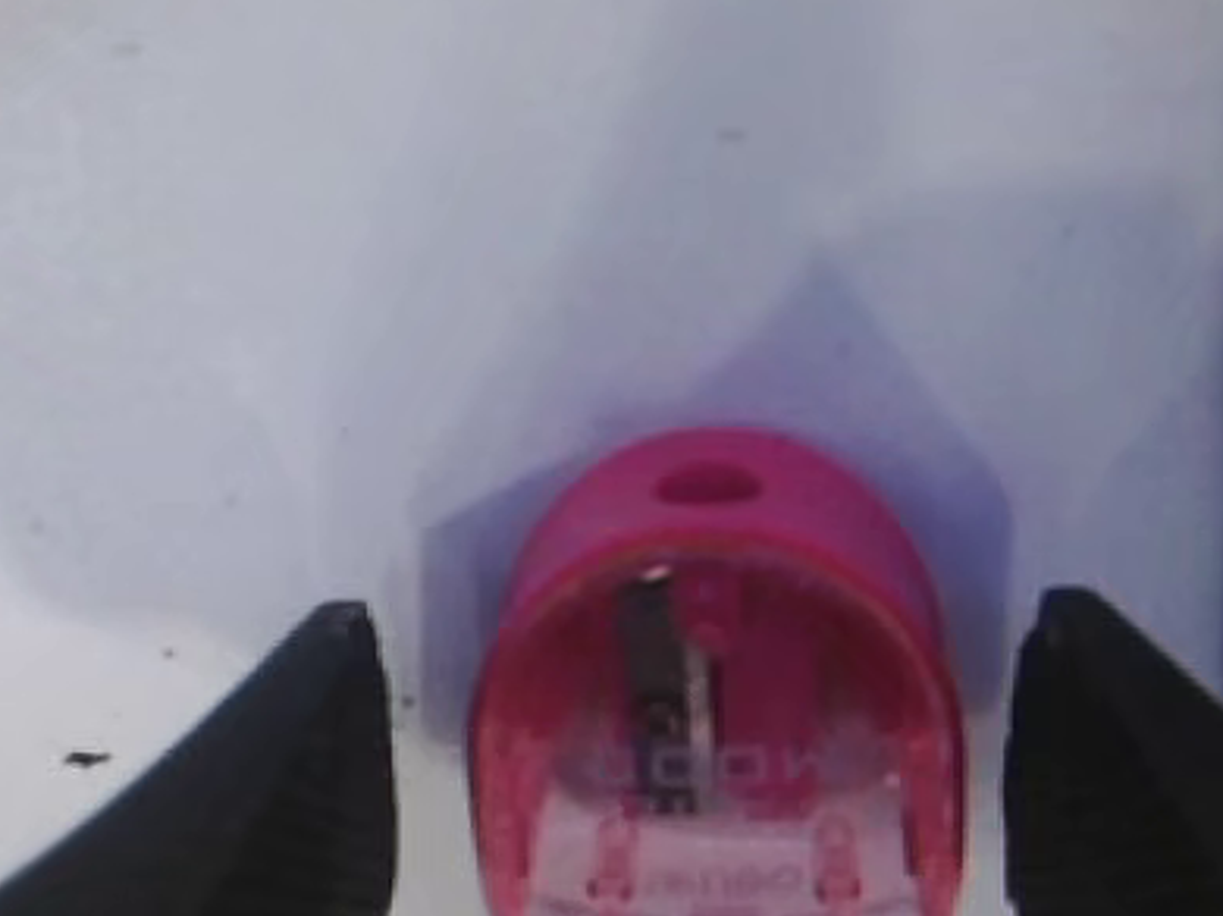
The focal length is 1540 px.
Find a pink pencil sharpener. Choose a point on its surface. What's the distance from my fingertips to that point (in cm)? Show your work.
Where the fingertips would meet: pixel (689, 639), depth ≈ 12.1 cm
Pink pencil sharpener: pixel (716, 729), depth ≈ 11.3 cm
Forward = object depth - fingertip depth = 11.3 - 12.1 = -0.8 cm
Right of the fingertips ≈ 0.2 cm
Down from the fingertips ≈ 0.5 cm
Straight-line distance = sqrt(forward^2 + right^2 + down^2) = sqrt((-0.8)^2 + 0.2^2 + 0.5^2) = 1.0 cm
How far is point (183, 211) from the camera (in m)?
0.118
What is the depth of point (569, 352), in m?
0.120
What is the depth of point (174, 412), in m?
0.124
